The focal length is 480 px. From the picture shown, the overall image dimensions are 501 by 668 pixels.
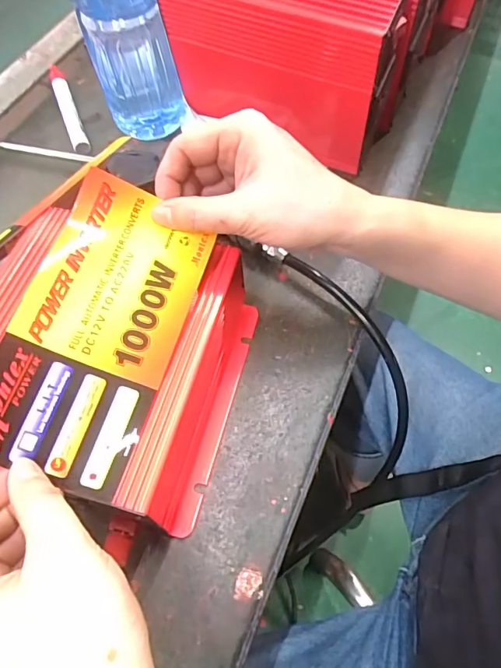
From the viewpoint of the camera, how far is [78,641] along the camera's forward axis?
0.166m

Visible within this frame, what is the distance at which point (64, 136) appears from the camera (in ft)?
1.432

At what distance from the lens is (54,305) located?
249mm

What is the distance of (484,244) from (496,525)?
0.164 meters

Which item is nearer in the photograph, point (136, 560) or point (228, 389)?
point (136, 560)

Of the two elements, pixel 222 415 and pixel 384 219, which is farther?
pixel 222 415

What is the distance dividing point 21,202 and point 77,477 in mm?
286

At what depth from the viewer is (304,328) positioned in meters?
0.354

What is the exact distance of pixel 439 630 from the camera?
305mm

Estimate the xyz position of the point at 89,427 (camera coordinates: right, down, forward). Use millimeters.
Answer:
(-81, 47, 242)

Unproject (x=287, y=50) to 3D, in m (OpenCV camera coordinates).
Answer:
(0.025, -0.195, 0.330)

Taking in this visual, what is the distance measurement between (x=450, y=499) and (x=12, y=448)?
39.8 centimetres

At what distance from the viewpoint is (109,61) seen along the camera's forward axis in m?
0.383

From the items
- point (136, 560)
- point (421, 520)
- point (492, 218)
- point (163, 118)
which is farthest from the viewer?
point (421, 520)

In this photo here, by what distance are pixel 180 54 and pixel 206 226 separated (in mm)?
197

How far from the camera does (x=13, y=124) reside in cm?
44.4

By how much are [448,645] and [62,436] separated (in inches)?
10.30

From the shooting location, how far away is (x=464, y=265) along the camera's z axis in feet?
0.982

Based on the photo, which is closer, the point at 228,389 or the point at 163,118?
the point at 228,389

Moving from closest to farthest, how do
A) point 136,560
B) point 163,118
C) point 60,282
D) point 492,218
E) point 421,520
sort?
point 60,282, point 136,560, point 492,218, point 163,118, point 421,520

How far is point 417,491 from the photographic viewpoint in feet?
1.617

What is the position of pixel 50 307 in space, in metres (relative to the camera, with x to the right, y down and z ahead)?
(-0.103, -0.013, 0.248)

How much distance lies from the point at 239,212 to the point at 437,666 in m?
0.302
